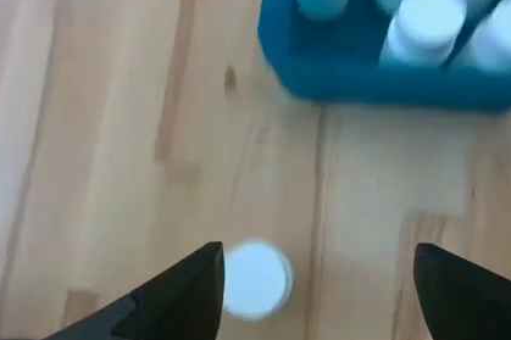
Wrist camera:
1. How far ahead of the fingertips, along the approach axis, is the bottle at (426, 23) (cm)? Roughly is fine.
Approximately 13 cm.
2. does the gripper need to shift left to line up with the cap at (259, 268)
yep
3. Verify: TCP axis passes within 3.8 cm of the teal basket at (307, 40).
nope
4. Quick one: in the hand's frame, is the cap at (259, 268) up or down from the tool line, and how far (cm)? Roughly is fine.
Go 5 cm down.
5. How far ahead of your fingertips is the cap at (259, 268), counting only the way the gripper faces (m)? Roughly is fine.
0.08 m or so.
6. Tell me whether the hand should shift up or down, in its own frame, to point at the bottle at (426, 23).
Go up.
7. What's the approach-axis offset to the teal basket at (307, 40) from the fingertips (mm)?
Around 220 mm forward.
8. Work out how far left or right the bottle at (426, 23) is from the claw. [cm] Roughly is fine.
7 cm to the right, more or less.
